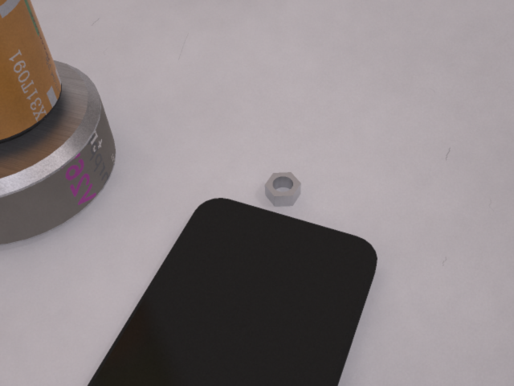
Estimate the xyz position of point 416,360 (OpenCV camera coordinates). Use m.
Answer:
(0.053, 0.055, 0.190)

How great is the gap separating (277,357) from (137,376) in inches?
1.76

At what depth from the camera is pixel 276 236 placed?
8.50 inches

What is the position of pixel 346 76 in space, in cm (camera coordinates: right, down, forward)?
(4.5, -5.8, 29.0)

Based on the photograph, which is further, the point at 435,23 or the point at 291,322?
the point at 435,23

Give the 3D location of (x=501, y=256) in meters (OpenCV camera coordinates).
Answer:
(0.091, 0.024, 0.215)

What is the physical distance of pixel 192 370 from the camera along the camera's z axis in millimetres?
183

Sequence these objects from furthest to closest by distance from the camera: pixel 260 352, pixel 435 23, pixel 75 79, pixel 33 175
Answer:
1. pixel 435 23
2. pixel 75 79
3. pixel 33 175
4. pixel 260 352

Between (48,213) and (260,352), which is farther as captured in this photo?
(48,213)

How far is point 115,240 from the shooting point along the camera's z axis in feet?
0.751

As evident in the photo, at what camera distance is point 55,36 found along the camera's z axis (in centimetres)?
32.6

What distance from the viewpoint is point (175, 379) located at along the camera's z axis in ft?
0.595

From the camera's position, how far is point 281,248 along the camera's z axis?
21.3 centimetres

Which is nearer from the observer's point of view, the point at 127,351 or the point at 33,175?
the point at 127,351

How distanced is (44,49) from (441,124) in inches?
6.76

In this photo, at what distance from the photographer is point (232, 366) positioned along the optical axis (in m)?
0.183

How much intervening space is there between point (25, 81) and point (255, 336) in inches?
4.73

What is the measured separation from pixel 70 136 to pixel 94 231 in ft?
0.130

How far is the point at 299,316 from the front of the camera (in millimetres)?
194

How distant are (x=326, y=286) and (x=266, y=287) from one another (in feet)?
0.069

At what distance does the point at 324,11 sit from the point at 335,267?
0.589 feet

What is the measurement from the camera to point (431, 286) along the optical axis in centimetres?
20.8

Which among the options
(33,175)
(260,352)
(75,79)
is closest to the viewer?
(260,352)
